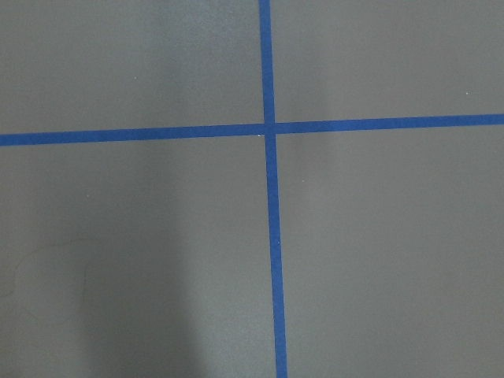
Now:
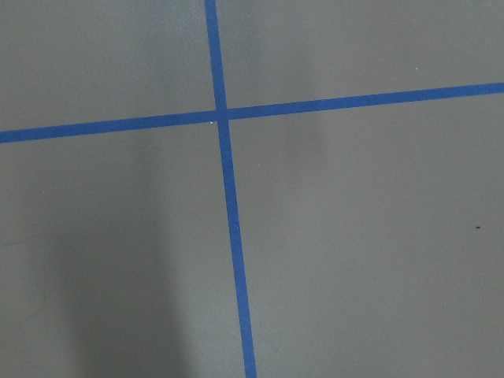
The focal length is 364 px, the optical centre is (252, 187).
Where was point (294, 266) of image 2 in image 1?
[333, 284]
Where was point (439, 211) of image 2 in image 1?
[482, 237]
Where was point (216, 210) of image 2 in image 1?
[257, 224]
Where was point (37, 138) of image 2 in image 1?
[85, 141]
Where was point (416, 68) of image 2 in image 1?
[467, 92]
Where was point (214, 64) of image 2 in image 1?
[265, 77]
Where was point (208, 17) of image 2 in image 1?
[261, 30]
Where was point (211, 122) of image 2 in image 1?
[258, 135]
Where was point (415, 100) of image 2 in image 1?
[464, 124]
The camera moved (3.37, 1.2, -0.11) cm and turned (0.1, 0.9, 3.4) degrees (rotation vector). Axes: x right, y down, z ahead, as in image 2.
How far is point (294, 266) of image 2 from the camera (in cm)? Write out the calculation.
Match in image 1: (333, 284)
Lens distortion: small
Without the rotation = (333, 284) rotated by (-0.1, -0.9, -3.4) degrees = (333, 280)
Disparity in x = 333 - 294 = 39 px
Pixels from centre = 333 - 252 = 81 px
Depth = (focal length × move right - pixels from centre × move ahead) / disparity = (364 × 3.37 - 81 × (-0.11)) / 39 = (1226.68 - (-8.91)) / 39 = 1235.59 / 39 = 31.7 cm
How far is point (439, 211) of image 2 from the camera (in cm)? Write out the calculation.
Match in image 1: (482, 237)
Lens distortion: small
Without the rotation = (482, 237) rotated by (-0.1, -0.9, -3.4) degrees = (477, 224)
Disparity in x = 477 - 439 = 38 px
Pixels from centre = 477 - 252 = 225 px
Depth = (focal length × move right - pixels from centre × move ahead) / disparity = (364 × 3.37 - 225 × (-0.11)) / 38 = (1226.68 - (-24.75)) / 38 = 1251.43 / 38 = 32.9 cm
